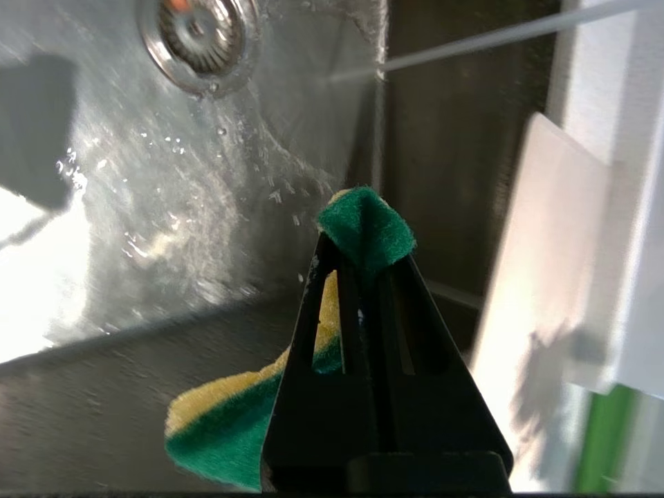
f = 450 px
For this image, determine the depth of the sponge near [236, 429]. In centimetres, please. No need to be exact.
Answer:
11 cm.
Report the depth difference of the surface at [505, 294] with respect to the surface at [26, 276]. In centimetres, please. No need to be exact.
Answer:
7 cm.
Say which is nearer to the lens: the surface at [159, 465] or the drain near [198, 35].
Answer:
The surface at [159, 465].
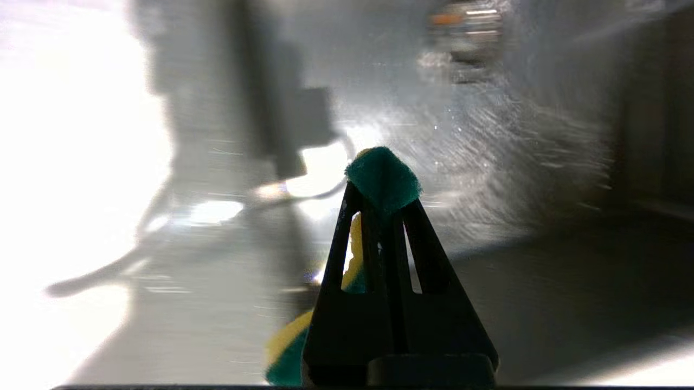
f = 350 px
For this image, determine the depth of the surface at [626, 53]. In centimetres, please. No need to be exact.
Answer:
44 cm.
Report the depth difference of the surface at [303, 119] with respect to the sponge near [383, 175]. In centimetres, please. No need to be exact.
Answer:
27 cm.
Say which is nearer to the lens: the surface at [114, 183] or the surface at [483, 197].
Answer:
The surface at [114, 183].
